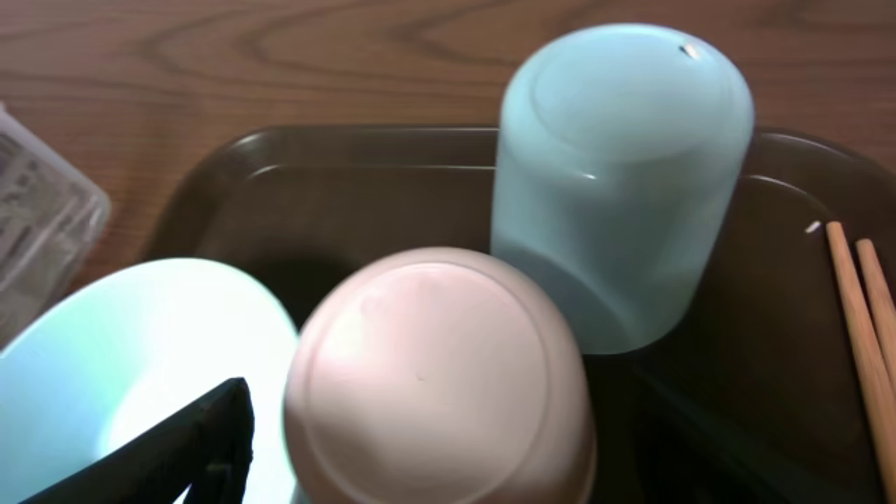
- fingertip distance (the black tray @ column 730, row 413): 10.3 cm.
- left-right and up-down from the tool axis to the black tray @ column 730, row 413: 9.0 cm right, then 3.5 cm down.
